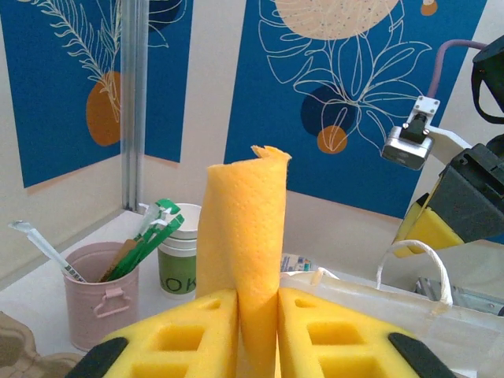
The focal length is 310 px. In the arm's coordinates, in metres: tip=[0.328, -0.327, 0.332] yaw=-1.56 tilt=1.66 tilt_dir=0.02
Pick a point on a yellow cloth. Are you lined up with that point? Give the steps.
Yellow cloth: pixel (244, 228)
Going straight down, the gripper lands at: (257, 303)
Gap right in the picture: about -0.007 m
Gap up in the picture: about 0.000 m
Picture right, in the arm's axes = (cos(yaw), sin(yaw)) = (cos(-1.56), sin(-1.56)) = (0.011, -1.000)
Picture up, in the arm's axes = (-sin(yaw), cos(yaw)) = (1.000, 0.011)
Move = gap right * picture right + gap up * picture up = -0.007 * (0.011, -1.000) + 0.000 * (1.000, 0.011) = (0.000, 0.007) m
Target = tip + move = (0.328, -0.327) + (0.000, 0.007) = (0.328, -0.320) m
Distance to move = sqrt(0.000^2 + 0.007^2) = 0.007 m
Lined up (within 0.02 m)? 0.007 < 0.02, so yes
